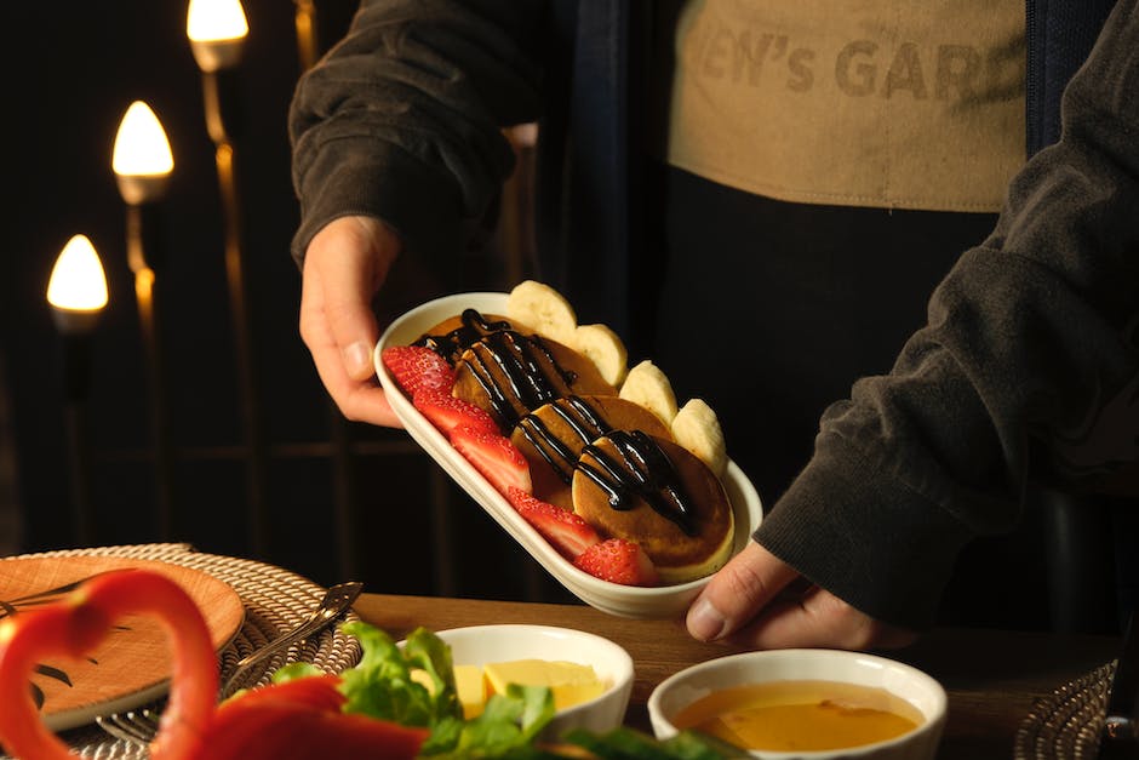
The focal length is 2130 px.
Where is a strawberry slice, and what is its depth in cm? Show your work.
Location: (555, 524)
Edges: (507, 492), (590, 546)
Size in the image = sqrt((590 - 507)^2 + (546 - 492)^2) = 99 px
Real size: about 5.0 cm
Distance from the camera = focal length * real size / size in the image = 2130 * 5.0 / 99 = 107.6 cm
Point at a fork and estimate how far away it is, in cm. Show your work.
Location: (309, 627)
Edges: (113, 736), (362, 586)
Size in the image = sqrt((362 - 113)^2 + (736 - 586)^2) = 291 px
Real size: about 14.1 cm
Distance from the camera = focal length * real size / size in the image = 2130 * 14.1 / 291 = 103.2 cm
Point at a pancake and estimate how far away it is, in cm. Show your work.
Location: (572, 435)
Edges: (527, 461), (639, 405)
Size in the image = sqrt((639 - 527)^2 + (461 - 405)^2) = 125 px
Real size: about 6.7 cm
Distance from the camera = focal length * real size / size in the image = 2130 * 6.7 / 125 = 114.2 cm
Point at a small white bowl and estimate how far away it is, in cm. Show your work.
Location: (553, 649)
Edges: (436, 632), (628, 697)
Size in the image = sqrt((628 - 436)^2 + (697 - 632)^2) = 203 px
Real size: about 9.4 cm
Distance from the camera = focal length * real size / size in the image = 2130 * 9.4 / 203 = 98.6 cm
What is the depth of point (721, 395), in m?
1.472
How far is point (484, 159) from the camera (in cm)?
147.4
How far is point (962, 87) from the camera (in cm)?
127.0
